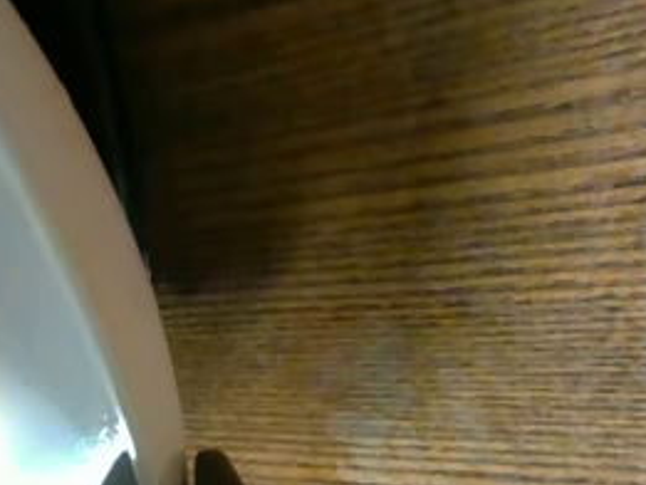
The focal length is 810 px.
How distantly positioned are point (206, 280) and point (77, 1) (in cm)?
4.3

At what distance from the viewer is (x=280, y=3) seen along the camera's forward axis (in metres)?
0.095

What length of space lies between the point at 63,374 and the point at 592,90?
7.4cm

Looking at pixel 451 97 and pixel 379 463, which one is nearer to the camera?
pixel 451 97

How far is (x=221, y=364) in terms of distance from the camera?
0.399ft

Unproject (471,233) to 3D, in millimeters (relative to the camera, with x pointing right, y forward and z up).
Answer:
(17, 100, 1)

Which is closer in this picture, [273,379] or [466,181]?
[466,181]

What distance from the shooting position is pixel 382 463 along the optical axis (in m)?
0.119

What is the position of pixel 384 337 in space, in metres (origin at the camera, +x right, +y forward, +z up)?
(0.008, 0.110, -0.012)

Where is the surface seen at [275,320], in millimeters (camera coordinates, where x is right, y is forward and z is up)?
(-7, 115, -11)

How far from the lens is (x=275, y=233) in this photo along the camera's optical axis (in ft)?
0.356

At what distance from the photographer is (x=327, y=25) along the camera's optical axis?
0.309 feet

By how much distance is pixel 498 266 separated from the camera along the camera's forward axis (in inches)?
3.95

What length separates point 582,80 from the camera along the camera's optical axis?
0.088 meters

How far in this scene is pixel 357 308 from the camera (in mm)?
110

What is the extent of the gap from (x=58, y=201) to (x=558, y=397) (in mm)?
65

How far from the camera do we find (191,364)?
124mm

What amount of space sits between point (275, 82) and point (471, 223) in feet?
0.094

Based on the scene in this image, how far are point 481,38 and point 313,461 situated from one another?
0.067m
